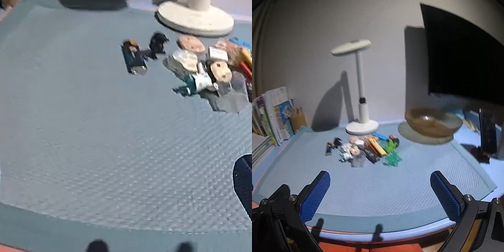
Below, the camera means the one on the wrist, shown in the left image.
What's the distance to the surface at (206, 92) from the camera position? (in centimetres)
Roughly 34.3 cm
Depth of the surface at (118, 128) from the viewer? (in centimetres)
Roughly 28.7 cm
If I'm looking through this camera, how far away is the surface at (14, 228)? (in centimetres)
Roughly 19.4 cm
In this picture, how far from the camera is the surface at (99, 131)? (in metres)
Roughly 0.281 m
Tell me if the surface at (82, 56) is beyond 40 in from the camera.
No
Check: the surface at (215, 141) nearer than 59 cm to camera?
Yes
